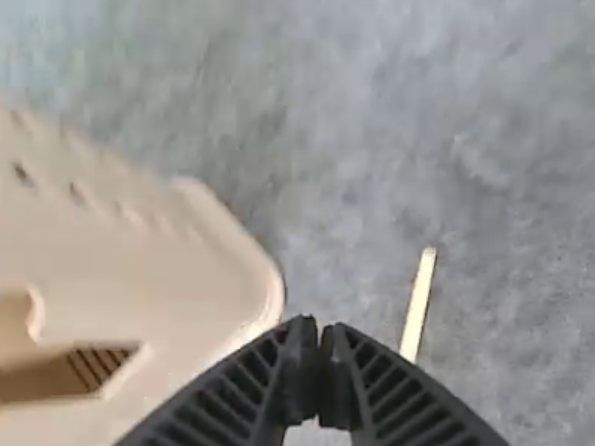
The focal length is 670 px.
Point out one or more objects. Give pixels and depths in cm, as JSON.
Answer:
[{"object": "basket", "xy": [48, 276], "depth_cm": 13.6}, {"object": "chopstick", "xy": [418, 297], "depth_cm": 21.7}]

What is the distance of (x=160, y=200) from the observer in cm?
20.4

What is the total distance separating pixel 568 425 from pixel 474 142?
0.311 feet

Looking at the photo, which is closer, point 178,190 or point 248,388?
point 248,388

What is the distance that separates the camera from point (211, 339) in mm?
212

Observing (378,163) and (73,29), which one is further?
(73,29)

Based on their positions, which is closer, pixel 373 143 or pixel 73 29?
pixel 373 143

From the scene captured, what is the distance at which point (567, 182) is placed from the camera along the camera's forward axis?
207mm

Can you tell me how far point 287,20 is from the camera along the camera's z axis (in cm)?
26.1

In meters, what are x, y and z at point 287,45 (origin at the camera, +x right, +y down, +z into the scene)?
(-0.004, -0.067, 0.258)

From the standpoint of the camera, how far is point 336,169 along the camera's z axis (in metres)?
0.239

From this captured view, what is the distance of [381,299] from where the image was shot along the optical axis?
22.2cm

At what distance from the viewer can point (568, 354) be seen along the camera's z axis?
196 mm

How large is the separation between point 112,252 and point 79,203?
0.041 ft

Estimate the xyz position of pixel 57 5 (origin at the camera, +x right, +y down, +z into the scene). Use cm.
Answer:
(-10.3, -9.4, 30.6)

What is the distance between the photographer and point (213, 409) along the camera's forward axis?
106 mm

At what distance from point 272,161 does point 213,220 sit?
3.0cm

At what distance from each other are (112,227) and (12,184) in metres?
0.028
